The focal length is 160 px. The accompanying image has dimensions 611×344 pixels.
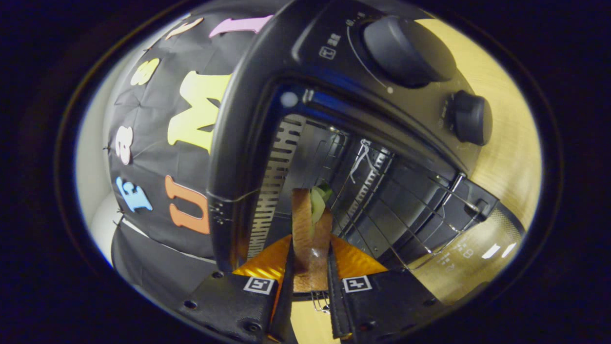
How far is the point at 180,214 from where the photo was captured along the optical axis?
20.24 inches

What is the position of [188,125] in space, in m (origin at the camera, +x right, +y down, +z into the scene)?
(-0.433, -0.197, 0.431)

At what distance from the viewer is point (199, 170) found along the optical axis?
48.0cm

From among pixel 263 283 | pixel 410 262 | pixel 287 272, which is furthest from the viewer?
pixel 410 262

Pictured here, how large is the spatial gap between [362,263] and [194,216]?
2.291 ft

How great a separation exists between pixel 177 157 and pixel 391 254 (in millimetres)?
712

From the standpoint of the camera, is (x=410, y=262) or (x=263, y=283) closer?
(x=263, y=283)

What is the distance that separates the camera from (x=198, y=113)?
42.1 cm

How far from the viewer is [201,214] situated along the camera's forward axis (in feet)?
1.72

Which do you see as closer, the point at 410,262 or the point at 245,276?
the point at 245,276

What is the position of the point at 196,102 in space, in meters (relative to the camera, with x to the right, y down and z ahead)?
(-0.397, -0.291, 0.407)

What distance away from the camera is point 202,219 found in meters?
0.53

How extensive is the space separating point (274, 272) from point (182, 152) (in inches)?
24.15

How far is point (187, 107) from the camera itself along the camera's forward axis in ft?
1.34

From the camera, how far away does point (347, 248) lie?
106 mm

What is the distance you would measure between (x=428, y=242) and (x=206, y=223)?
0.71m

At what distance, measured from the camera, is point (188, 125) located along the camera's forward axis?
0.43 m

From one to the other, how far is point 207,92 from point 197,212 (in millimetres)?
534

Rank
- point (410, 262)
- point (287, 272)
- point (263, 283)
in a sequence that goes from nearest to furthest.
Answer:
point (263, 283), point (287, 272), point (410, 262)

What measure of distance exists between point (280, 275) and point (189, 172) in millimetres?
594

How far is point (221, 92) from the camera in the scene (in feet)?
1.32

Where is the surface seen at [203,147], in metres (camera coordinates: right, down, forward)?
(-0.360, -0.101, 0.459)

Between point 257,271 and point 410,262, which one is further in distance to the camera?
point 410,262
